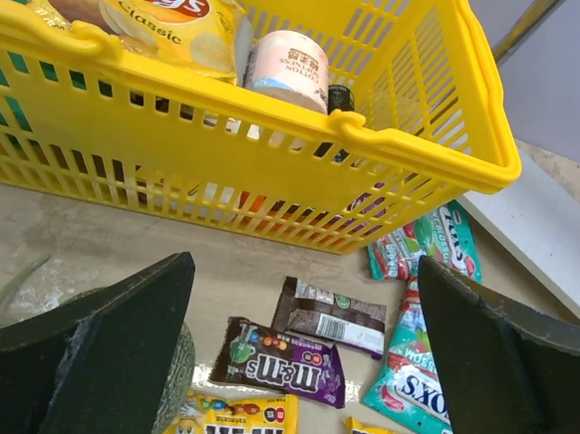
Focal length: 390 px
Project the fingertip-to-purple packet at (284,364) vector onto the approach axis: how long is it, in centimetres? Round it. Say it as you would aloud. Five centimetres
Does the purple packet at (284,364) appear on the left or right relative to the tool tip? Left
